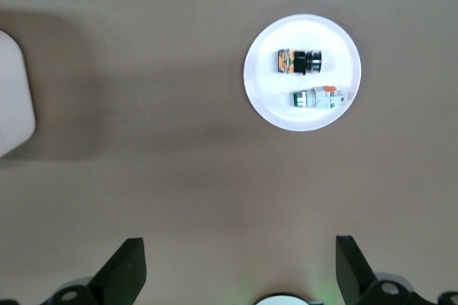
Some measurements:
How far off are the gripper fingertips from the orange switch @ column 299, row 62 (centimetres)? 37.2
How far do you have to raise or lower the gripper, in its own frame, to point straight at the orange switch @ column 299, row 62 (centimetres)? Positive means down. -11.6
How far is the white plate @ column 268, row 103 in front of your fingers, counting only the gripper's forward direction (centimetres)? 38.4
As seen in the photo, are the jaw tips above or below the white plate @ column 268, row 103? below
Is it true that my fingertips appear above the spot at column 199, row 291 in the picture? yes
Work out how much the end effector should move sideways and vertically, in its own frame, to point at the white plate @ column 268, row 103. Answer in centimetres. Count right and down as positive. 2.6, -5.2
